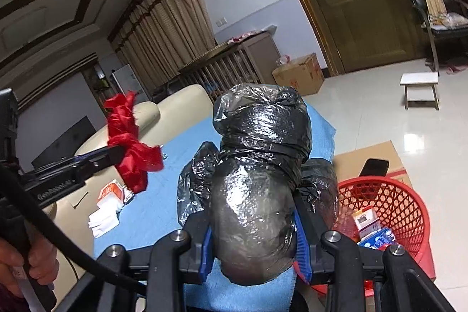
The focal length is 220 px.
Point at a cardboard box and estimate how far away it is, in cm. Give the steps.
Location: (301, 73)
Opposite edges: (292, 59), (305, 95)
Size in pixels = √((305 - 292)² + (95 - 59)²) = 38 px
True size ≈ 43.8 cm
Depth = focal length × true size / size in pixels = 220 × 43.8 / 38 = 253.6 cm
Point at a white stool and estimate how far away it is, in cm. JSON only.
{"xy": [419, 86], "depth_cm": 116.8}
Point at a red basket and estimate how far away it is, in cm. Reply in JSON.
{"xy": [399, 207], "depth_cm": 32.9}
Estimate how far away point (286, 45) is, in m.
2.669
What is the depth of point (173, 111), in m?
1.184
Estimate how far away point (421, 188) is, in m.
0.797
